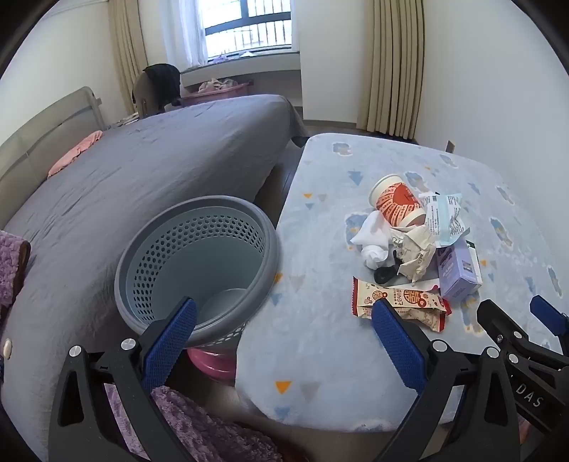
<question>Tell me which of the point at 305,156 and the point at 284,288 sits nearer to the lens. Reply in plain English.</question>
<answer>Depth-wise, of the point at 305,156 and the point at 284,288, the nearer is the point at 284,288.</answer>
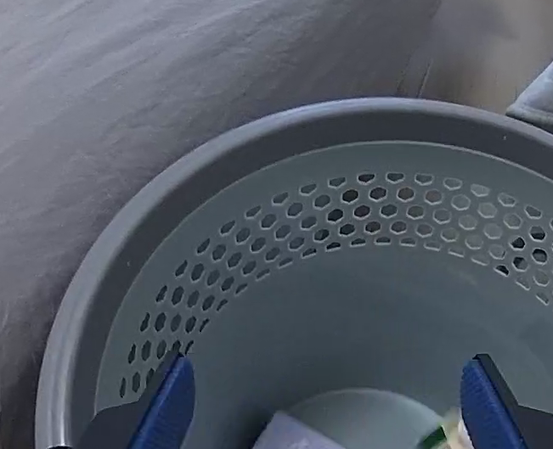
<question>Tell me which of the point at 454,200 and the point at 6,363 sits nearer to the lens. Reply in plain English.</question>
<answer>Depth-wise, of the point at 454,200 and the point at 6,363, the nearer is the point at 6,363.</answer>
